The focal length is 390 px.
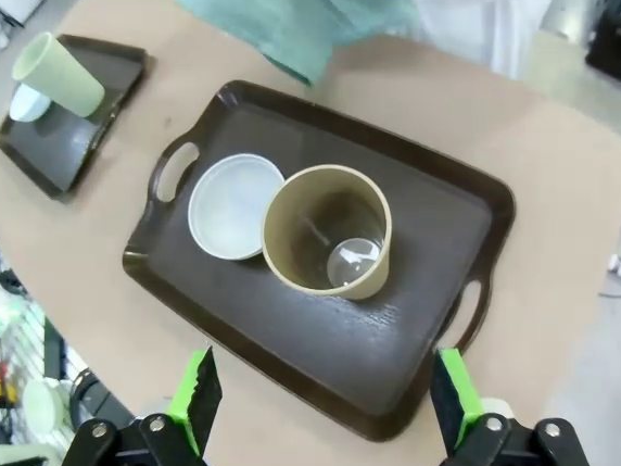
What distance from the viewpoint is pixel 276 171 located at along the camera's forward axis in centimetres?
41.6

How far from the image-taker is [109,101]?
1.877ft

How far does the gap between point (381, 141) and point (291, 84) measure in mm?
155

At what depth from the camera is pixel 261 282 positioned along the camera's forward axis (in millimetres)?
423

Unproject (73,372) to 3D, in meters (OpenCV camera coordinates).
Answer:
(-0.470, 0.269, 0.647)

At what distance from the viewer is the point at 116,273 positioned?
0.491m

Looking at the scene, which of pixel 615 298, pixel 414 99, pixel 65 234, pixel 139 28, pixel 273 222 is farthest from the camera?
pixel 615 298

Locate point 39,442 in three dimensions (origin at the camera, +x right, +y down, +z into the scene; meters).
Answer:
(-0.601, 0.452, 0.631)

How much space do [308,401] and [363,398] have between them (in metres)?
0.055

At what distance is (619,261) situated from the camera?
3.527 feet

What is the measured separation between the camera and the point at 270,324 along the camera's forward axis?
16.19 inches

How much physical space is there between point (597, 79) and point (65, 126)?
184.8 cm

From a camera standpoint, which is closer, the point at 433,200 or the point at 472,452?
the point at 472,452

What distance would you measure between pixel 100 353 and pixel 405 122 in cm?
49.3

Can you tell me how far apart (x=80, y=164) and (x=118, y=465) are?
56.9 cm

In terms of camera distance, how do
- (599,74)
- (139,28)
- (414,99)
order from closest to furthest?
(414,99)
(139,28)
(599,74)

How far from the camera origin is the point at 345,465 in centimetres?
35.7

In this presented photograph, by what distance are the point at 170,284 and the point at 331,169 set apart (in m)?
0.286

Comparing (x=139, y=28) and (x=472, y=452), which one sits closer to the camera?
(x=472, y=452)

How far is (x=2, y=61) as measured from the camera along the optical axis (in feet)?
8.396

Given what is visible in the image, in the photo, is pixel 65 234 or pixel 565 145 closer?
pixel 565 145

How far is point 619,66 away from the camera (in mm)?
1172

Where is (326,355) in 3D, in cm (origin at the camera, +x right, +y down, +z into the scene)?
(1.6, 12.5, 38.8)
